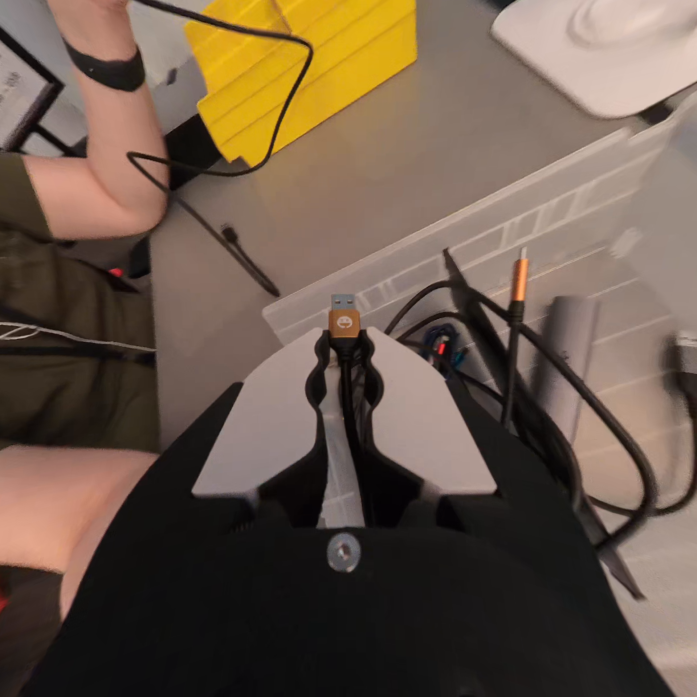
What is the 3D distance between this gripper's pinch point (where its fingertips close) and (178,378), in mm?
307

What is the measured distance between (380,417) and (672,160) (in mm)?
238

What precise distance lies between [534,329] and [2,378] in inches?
21.09

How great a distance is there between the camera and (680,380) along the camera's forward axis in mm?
191

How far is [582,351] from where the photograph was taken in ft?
0.688

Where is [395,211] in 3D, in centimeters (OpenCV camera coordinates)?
(5.2, -15.2, 32.5)

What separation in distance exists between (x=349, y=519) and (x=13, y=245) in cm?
51.0

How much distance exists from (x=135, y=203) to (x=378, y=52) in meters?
0.385

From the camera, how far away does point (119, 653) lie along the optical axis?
40 mm

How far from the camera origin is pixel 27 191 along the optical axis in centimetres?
37.2

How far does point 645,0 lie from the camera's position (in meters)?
0.282

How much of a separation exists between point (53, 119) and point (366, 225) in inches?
124.19

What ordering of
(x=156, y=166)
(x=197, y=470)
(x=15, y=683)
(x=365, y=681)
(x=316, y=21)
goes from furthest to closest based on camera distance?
(x=15, y=683)
(x=156, y=166)
(x=316, y=21)
(x=197, y=470)
(x=365, y=681)

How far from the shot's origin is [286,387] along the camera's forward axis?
3.66 inches

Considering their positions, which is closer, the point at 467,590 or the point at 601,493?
the point at 467,590

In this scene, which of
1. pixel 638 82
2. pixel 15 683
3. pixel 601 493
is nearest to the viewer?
pixel 601 493

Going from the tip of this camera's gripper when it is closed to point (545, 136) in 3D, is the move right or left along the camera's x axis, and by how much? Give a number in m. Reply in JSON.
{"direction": "right", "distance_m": 0.196}

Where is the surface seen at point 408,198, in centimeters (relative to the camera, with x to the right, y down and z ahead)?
(6.7, -16.7, 32.4)

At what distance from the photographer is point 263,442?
75mm

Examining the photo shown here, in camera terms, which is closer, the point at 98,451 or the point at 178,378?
the point at 98,451

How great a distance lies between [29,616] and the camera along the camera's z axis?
1.281m

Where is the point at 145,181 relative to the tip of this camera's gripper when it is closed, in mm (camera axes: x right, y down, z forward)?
(-280, -225, 261)

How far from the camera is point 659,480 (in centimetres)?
18.9

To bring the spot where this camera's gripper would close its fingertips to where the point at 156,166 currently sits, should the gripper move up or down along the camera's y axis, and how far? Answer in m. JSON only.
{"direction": "up", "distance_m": 0.246}

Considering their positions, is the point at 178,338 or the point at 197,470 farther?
the point at 178,338

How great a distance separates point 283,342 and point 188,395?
184 mm

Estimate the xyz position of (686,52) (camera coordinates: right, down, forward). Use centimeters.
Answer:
(30.1, -26.4, 26.1)
